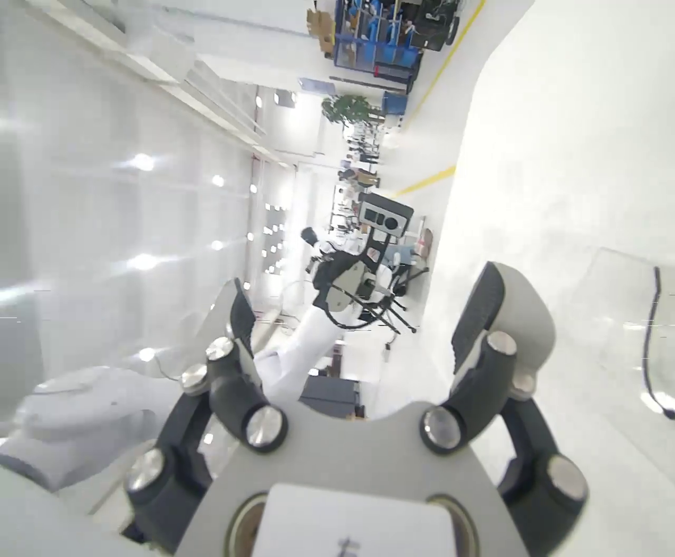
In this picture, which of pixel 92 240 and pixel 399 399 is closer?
pixel 399 399

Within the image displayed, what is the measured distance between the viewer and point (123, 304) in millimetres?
4099

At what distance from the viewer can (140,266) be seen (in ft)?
14.140

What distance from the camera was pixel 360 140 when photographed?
644.0cm

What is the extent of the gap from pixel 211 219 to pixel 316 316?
21.336 ft

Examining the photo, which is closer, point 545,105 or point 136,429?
point 545,105

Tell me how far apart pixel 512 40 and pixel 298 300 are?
23.972 ft

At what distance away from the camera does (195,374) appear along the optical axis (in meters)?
0.074

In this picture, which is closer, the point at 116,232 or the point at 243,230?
the point at 116,232

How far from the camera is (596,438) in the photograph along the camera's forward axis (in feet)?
0.566

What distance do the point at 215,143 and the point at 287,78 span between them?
2535 millimetres

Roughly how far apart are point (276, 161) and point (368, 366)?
20.678 feet

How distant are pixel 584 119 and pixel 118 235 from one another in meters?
5.680

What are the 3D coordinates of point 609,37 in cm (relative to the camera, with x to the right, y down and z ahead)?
(23.7, -21.0, 21.8)

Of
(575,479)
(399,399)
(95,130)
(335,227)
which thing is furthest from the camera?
(335,227)

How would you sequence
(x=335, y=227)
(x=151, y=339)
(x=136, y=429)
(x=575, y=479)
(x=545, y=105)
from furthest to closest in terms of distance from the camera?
1. (x=335, y=227)
2. (x=151, y=339)
3. (x=136, y=429)
4. (x=545, y=105)
5. (x=575, y=479)

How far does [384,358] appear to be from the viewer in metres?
3.671

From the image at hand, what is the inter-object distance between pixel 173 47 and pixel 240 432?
19.324 ft

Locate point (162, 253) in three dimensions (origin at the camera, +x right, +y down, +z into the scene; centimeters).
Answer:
(-391.2, -13.5, 468.6)

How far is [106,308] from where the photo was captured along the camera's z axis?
3.869 m

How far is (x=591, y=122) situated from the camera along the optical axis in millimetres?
221

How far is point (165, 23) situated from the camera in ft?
12.626

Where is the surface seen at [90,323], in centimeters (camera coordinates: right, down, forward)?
(-420.1, 99.6, 368.3)
